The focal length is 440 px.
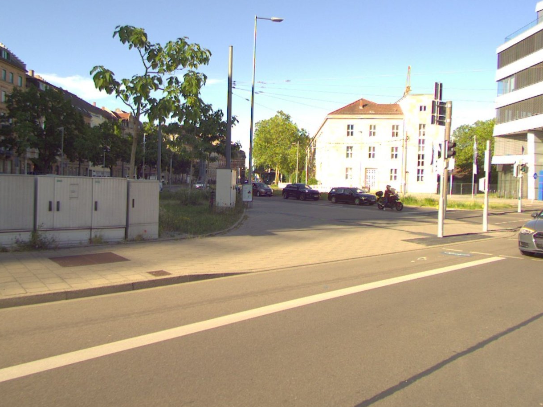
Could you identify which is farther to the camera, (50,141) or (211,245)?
(50,141)

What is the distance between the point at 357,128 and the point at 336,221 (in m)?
61.5

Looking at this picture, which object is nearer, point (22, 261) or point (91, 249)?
point (22, 261)

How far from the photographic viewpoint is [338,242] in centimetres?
1206

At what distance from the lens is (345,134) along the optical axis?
76404mm

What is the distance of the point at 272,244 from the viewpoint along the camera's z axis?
428 inches

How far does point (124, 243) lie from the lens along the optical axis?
9.12 metres

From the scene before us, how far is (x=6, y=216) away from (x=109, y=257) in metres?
2.25

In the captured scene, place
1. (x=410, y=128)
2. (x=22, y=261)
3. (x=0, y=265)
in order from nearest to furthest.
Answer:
1. (x=0, y=265)
2. (x=22, y=261)
3. (x=410, y=128)

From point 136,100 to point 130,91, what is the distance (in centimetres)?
74

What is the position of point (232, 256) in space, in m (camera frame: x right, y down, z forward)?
(-0.80, 1.04, 9.05)

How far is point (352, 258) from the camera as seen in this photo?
1007 centimetres

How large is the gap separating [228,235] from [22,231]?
5101 mm

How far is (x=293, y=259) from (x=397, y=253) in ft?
10.0

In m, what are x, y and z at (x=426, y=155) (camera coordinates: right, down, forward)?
(24.35, -7.51, 74.98)

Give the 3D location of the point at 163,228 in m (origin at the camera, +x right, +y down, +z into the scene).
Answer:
(-2.90, 0.65, 11.58)

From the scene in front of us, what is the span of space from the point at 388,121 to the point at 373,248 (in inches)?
2679

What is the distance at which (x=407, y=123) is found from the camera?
75.1m

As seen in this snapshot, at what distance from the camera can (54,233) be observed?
8.57m

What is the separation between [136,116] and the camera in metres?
12.5

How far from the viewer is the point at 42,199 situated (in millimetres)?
8373

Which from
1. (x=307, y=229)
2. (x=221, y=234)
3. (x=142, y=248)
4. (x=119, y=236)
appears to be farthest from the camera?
(x=307, y=229)

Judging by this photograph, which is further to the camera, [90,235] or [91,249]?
[90,235]
